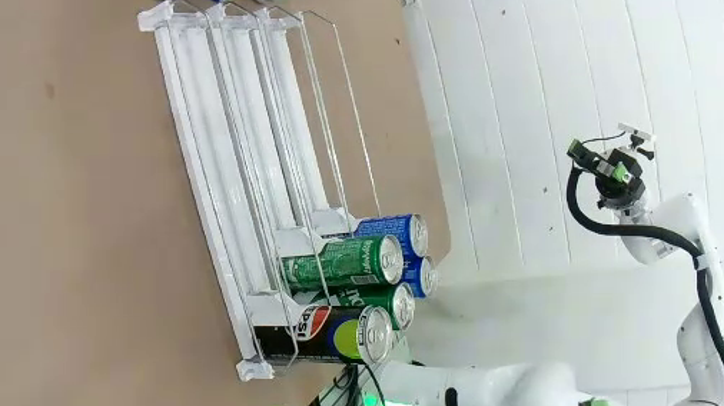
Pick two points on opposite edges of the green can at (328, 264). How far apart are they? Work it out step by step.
Real span ≈ 13.0 cm
Endpoints: (284, 269), (402, 258)
Span in the image = √((402 - 284)² + (269 - 258)²) = 119 px
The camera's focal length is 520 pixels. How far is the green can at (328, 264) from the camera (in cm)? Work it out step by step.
Distance from the camera = focal length · real span / span in the image = 520 · 13.0 / 119 = 56.8 cm
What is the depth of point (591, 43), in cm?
160.6
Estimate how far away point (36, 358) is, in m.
0.33
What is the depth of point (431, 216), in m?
1.02
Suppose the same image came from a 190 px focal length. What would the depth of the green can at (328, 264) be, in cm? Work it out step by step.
Distance from the camera = focal length · real span / span in the image = 190 · 13.0 / 119 = 20.8 cm
